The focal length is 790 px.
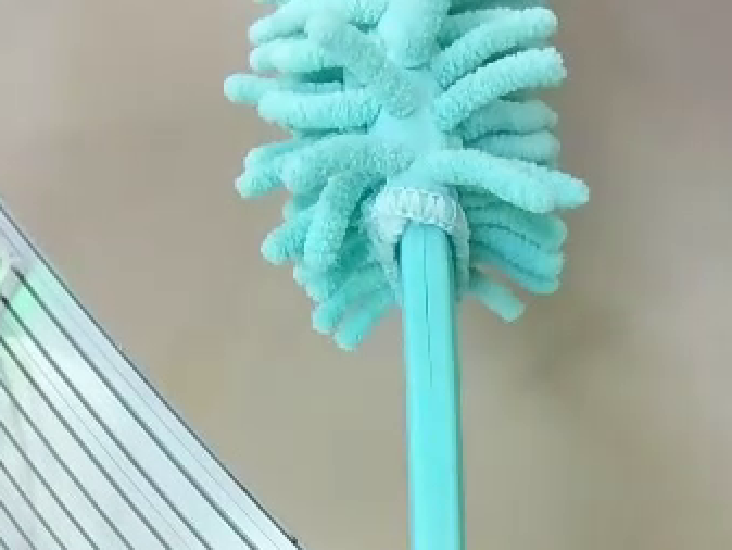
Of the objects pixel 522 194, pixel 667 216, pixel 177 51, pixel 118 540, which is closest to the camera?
pixel 522 194

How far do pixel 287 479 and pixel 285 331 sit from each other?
0.083m

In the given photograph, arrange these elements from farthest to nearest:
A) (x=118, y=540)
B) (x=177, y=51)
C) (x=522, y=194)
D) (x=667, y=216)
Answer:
(x=118, y=540)
(x=177, y=51)
(x=667, y=216)
(x=522, y=194)

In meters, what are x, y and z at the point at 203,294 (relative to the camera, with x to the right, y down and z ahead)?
(-0.098, 0.011, 0.471)

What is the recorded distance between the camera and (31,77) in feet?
1.846

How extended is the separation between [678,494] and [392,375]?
158 millimetres

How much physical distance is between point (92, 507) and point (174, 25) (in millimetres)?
418

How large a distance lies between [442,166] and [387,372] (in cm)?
28.0

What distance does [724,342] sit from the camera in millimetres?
338

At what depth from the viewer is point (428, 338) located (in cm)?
13.2

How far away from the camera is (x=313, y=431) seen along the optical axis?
42.9cm

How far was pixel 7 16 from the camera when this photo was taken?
58.4 centimetres

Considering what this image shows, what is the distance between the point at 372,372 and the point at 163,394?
142 millimetres

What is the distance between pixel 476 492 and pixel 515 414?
0.045m

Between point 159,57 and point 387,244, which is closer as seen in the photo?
point 387,244

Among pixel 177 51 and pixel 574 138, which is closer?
pixel 574 138

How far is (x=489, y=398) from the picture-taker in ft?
1.269

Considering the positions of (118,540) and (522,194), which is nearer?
(522,194)

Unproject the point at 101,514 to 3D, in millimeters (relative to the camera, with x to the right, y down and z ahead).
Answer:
(-235, 206, 650)

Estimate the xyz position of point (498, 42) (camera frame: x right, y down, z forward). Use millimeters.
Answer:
(25, -46, 149)

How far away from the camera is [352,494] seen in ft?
1.364

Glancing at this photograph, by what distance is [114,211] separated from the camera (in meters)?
0.510

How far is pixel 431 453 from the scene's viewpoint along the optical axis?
125mm
